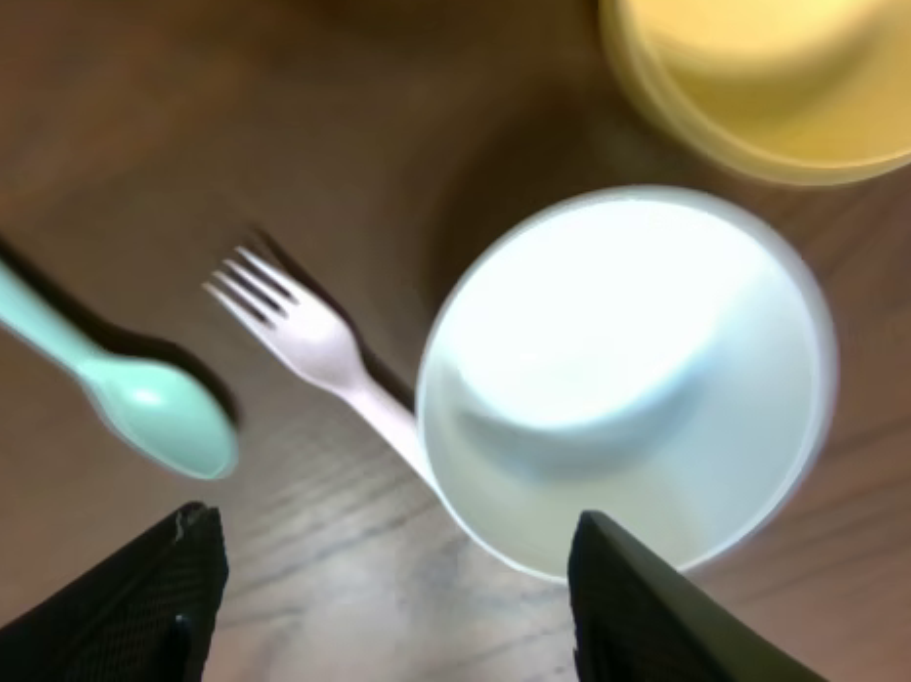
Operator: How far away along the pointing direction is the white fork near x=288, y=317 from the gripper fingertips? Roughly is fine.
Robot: approx. 124 millimeters
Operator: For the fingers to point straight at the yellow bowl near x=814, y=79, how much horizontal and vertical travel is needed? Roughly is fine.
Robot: right 135 millimeters; up 60 millimeters
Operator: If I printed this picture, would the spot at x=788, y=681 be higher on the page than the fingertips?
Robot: no
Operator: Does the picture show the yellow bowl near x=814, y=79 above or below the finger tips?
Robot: above
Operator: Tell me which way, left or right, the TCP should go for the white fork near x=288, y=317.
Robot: left
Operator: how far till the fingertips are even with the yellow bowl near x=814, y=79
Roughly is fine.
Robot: approx. 145 millimeters
